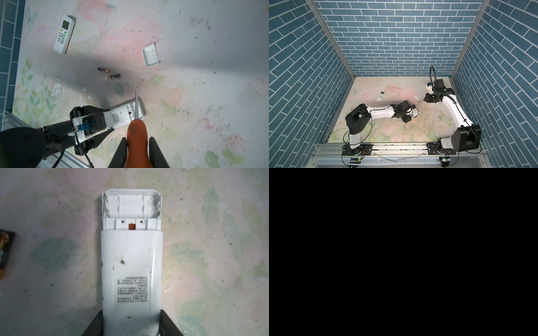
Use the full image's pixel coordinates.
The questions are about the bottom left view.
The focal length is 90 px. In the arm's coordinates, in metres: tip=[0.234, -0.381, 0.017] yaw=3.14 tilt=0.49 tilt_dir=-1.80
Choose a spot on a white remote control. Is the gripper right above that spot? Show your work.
White remote control: pixel (131, 261)
Going straight down, the gripper lands at: (129, 314)
Offset right in the picture ≈ -0.001 m
Offset up in the picture ≈ 0.049 m
Picture right, in the arm's axes = (cos(yaw), sin(yaw)) = (cos(3.14), sin(3.14)) = (-1.000, 0.002)
Picture up, in the arm's axes = (-sin(yaw), cos(yaw)) = (-0.002, -1.000)
Move = offset right · picture right + offset up · picture up = -0.001 · (-1.000, 0.002) + 0.049 · (-0.002, -1.000) = (0.001, -0.049) m
Target = tip + move = (0.234, -0.381) + (0.001, -0.049) = (0.235, -0.430) m
Length of the move = √(0.001² + (-0.049)²) = 0.049 m
Lined up (within 0.02 m)? 0.049 ≥ 0.02, so no
